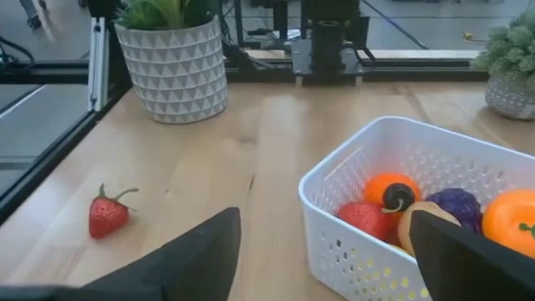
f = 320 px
**Question:** If you stretched a string from the white patterned plant pot located at <174, 58> straight to the container located at <367, 270>, how long would it be? Tell me briefly.
**Answer:** About 0.348 m apart.

**Question:** which is deeper the container located at <367, 270> or the white patterned plant pot located at <174, 58>
Tell me briefly.
**Answer:** I think the white patterned plant pot.

**Question:** Before the grasp: does the white patterned plant pot located at <174, 58> fit within a 0.065 m grip aperture?
**Answer:** no

